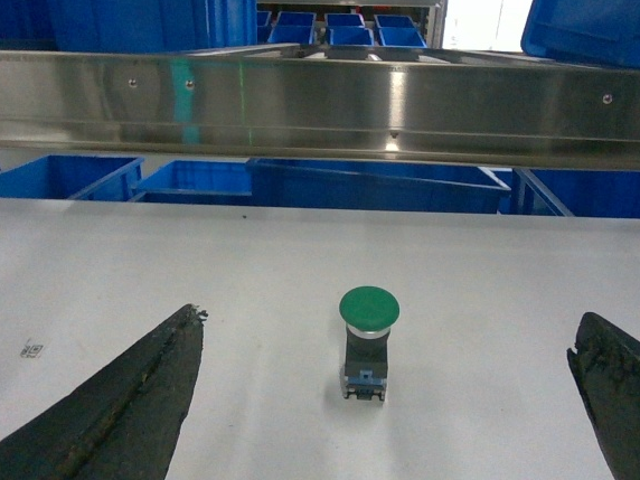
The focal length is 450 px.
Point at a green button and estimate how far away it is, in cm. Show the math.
Location: (368, 308)
Opposite edges: (339, 309), (398, 309)
Size in the image = 398 − 339 = 59 px
Real size ≈ 3.9 cm
Distance = focal length × real size ÷ size in the image = 450 × 3.9 ÷ 59 = 29.7 cm
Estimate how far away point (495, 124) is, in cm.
44.5
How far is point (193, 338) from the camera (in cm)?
9.2
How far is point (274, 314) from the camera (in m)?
0.384
